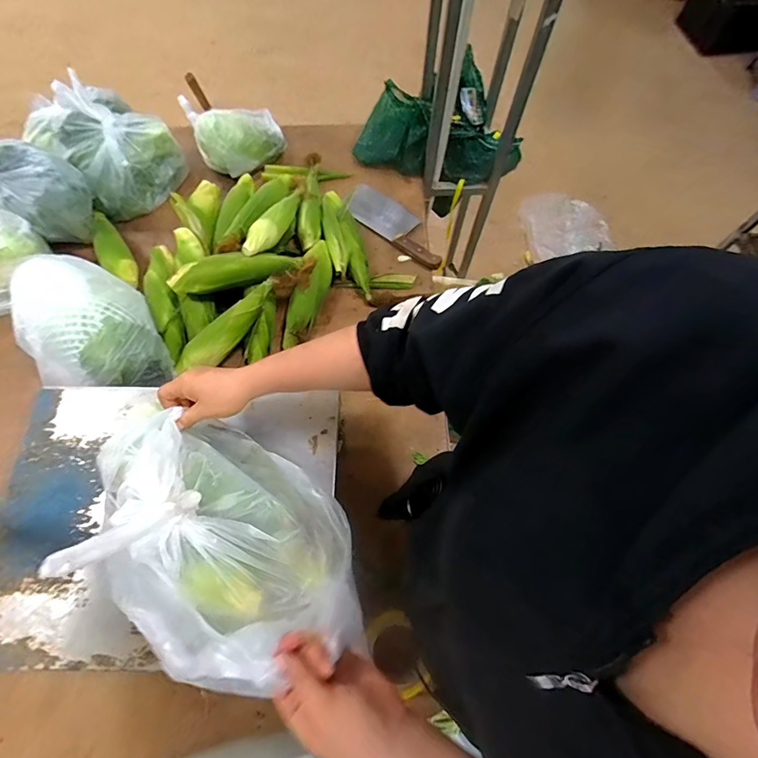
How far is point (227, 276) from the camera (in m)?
0.783
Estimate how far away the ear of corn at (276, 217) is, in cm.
87.0
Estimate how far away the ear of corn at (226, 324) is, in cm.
78.8
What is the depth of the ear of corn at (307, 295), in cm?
84.9
